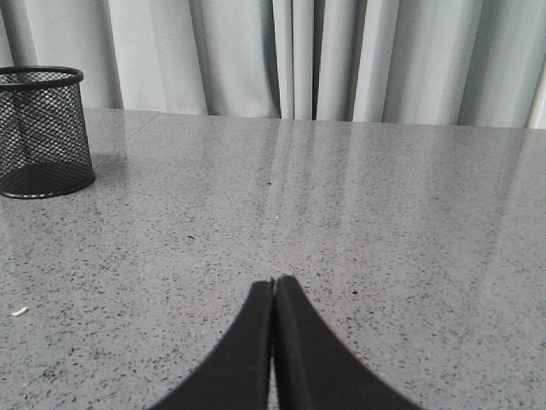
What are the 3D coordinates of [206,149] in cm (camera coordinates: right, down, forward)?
(-8.3, -5.5, 49.6)

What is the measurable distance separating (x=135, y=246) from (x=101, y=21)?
0.468 meters

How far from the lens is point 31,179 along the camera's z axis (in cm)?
35.3

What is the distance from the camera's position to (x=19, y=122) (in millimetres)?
331

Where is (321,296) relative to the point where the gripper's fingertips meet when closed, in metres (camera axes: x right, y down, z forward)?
(0.027, 0.030, 0.138)

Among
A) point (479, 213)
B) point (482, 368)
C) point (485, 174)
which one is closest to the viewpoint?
point (482, 368)

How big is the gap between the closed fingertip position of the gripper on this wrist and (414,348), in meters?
0.134

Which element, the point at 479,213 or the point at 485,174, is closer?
the point at 479,213

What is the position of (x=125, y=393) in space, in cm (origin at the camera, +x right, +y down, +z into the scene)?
(-6.7, 8.8, 18.9)

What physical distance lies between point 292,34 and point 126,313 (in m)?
0.500

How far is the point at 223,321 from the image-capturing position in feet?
0.763

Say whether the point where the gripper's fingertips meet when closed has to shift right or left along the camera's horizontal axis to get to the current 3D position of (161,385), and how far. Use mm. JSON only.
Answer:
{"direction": "left", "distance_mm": 53}

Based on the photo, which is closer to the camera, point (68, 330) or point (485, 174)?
point (68, 330)

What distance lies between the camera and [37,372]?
7.73 inches

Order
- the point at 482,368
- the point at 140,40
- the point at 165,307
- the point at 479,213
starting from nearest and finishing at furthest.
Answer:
1. the point at 482,368
2. the point at 165,307
3. the point at 479,213
4. the point at 140,40

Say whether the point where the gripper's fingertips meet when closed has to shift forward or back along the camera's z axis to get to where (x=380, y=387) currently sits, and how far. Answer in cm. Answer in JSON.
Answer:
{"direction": "back", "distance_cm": 5.2}

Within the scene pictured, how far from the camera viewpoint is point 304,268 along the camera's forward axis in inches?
11.04

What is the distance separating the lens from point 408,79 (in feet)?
2.145

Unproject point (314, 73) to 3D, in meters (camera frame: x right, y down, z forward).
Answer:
(0.059, -0.192, 0.653)

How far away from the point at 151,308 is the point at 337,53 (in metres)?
0.506

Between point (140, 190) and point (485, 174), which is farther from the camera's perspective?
point (485, 174)

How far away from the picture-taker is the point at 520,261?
30.0 cm

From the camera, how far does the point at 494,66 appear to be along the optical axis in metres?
0.625

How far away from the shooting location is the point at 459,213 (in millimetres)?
365

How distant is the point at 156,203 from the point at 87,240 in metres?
0.071

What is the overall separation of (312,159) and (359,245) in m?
0.188

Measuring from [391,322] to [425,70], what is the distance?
1.658ft
